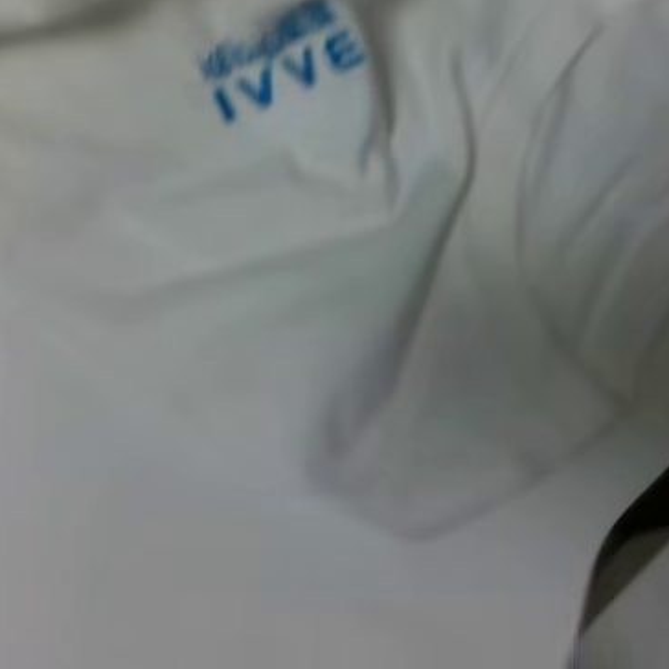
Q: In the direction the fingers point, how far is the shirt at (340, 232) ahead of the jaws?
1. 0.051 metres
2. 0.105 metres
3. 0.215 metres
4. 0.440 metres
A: 3
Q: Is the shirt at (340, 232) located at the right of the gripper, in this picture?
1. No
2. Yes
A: 1
